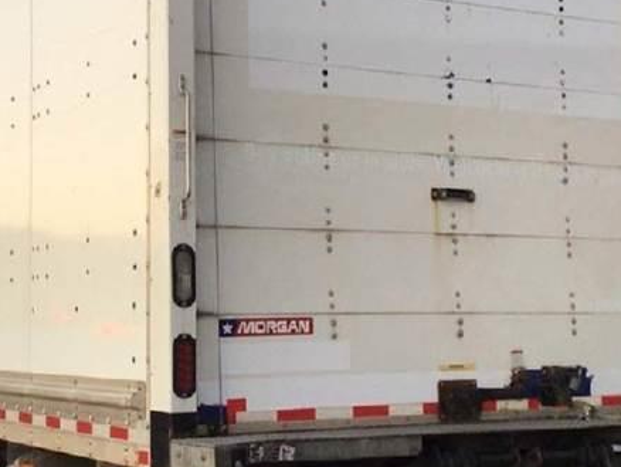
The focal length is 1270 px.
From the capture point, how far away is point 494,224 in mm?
5523

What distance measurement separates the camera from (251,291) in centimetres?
479

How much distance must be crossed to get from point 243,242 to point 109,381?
76cm

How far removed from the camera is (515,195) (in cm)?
561

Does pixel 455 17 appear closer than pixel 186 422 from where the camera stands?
No

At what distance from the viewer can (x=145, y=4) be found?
4746 mm

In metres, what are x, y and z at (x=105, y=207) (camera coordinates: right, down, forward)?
(-0.82, -0.10, 5.02)

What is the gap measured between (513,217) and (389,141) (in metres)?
0.73

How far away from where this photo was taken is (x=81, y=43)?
5.31 meters

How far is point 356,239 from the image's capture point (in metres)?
5.11

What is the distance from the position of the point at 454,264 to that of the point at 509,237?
33cm

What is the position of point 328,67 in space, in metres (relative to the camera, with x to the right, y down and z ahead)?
(0.07, -0.67, 5.11)

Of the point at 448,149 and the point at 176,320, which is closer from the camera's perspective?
the point at 176,320

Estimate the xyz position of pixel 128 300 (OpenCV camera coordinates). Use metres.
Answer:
(-0.69, 0.25, 4.79)

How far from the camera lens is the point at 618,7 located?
6.06 m

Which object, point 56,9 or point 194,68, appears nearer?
point 194,68

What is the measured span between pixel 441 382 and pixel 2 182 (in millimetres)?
2366

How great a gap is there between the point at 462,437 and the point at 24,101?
2.57 m

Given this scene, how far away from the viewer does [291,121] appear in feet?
16.4

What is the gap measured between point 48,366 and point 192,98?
5.12ft

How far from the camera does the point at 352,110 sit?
515 centimetres
